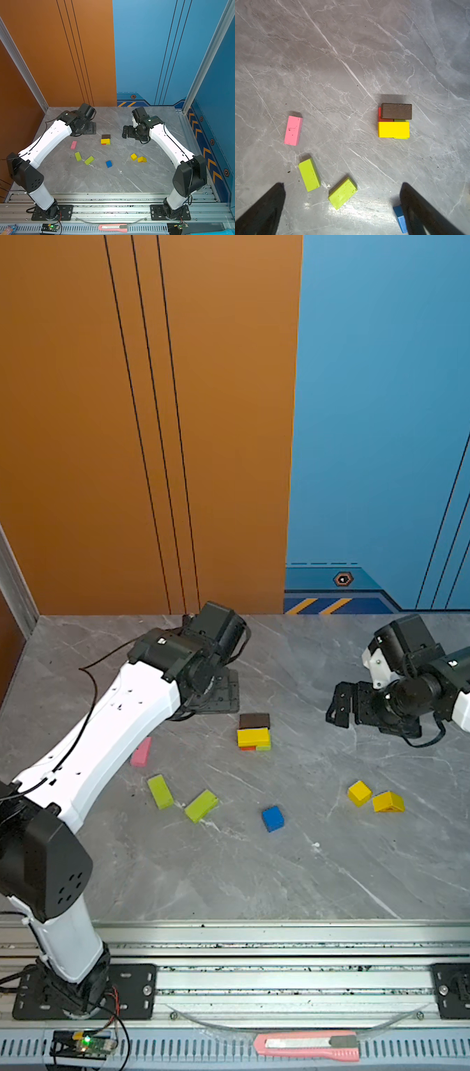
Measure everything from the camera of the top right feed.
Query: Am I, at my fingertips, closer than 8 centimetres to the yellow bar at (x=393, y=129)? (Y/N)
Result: N
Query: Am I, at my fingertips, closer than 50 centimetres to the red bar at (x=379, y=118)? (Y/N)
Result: Y
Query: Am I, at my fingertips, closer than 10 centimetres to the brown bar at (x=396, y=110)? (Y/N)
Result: N
